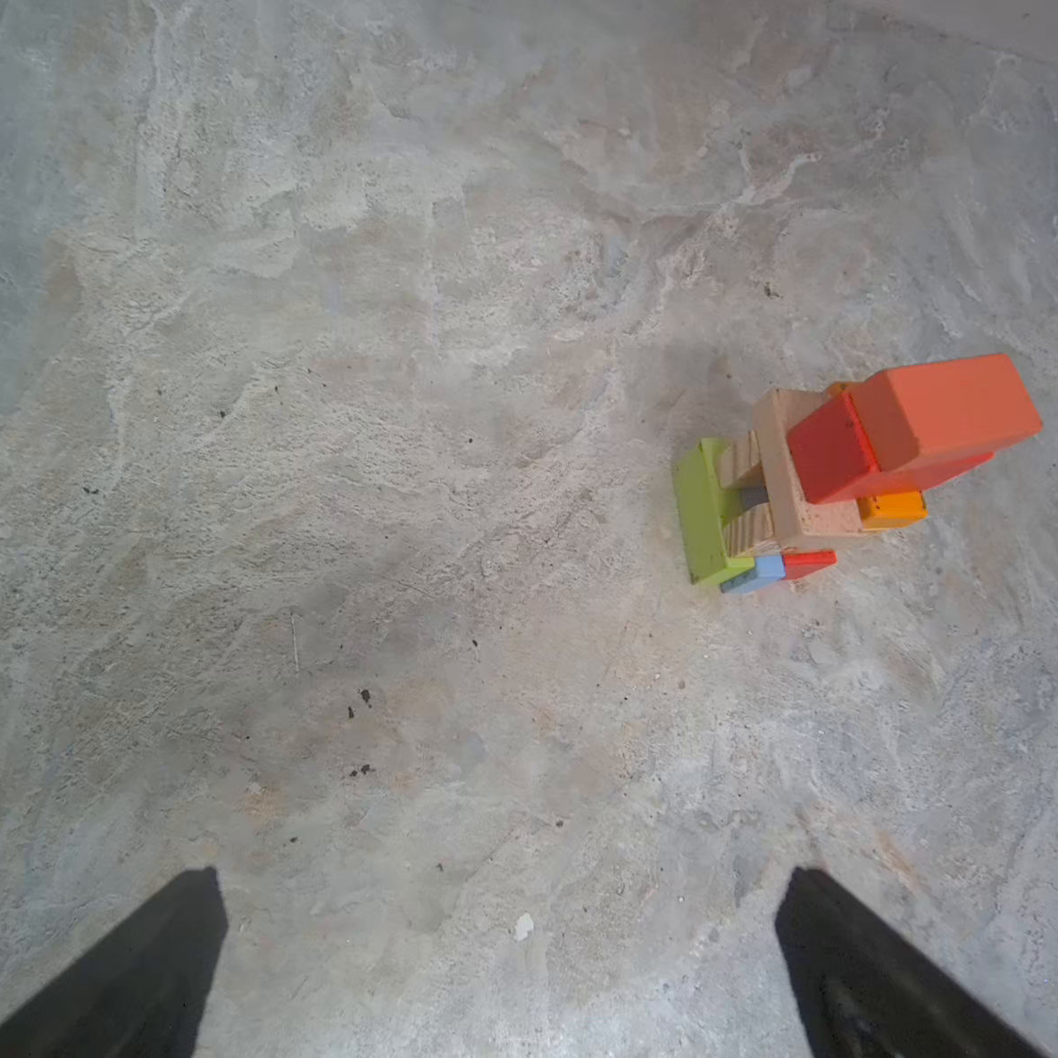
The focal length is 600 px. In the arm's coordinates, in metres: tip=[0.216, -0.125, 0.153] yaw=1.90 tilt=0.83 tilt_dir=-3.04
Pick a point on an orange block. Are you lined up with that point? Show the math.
Orange block: at (938, 412)
Spot straight below the gripper: (402, 835)
Error right in the image: about 0.157 m
Error up in the image: about 0.122 m
Image right, in the arm's axes = (cos(yaw), sin(yaw)) = (cos(1.90), sin(1.90)) = (-0.323, 0.946)
Image up, in the arm's axes = (-sin(yaw), cos(yaw)) = (-0.946, -0.323)
Move = error right * image right + error up * image up = 0.157 * (-0.323, 0.946) + 0.122 * (-0.946, -0.323) = (-0.166, 0.109) m
Target = tip + move = (0.216, -0.125) + (-0.166, 0.109) = (0.050, -0.016) m
Length of the move = sqrt((-0.166)^2 + 0.109^2) = 0.199 m
Lined up (within 0.02 m)? 0.199 >= 0.02, so no
